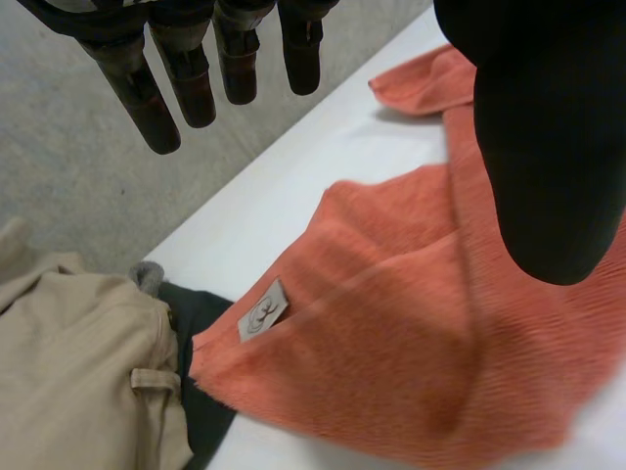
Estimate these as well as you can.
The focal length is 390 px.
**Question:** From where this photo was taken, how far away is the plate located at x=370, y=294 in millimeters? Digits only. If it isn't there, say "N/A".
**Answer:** N/A

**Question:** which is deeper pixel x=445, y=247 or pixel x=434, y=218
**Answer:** pixel x=434, y=218

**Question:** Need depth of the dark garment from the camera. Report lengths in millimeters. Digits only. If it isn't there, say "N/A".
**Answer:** 361

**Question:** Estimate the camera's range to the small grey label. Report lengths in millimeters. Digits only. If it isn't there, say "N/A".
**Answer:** 283

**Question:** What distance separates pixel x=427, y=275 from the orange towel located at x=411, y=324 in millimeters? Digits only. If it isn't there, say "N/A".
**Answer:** 30

